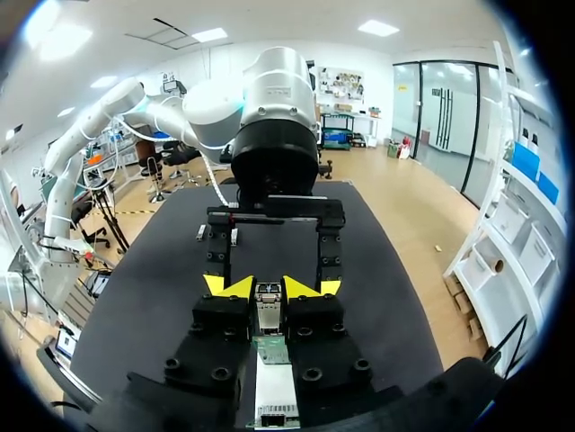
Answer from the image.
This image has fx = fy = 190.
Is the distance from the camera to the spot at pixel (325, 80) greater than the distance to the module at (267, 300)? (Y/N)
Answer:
Y
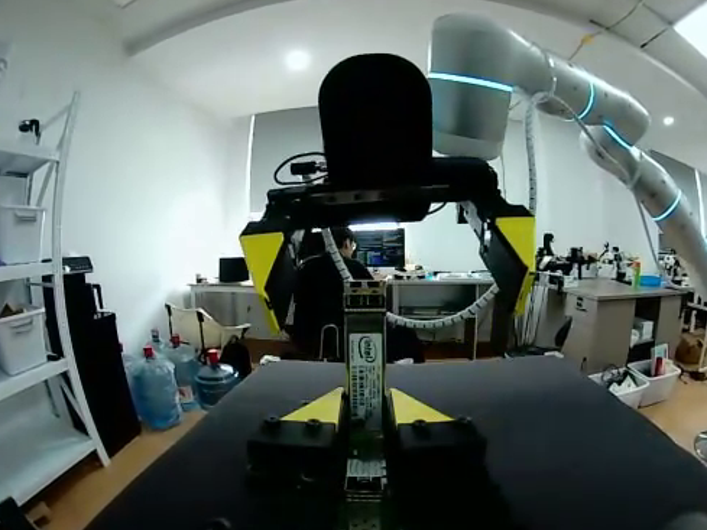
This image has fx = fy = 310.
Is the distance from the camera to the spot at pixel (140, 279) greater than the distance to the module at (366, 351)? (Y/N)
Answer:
Y
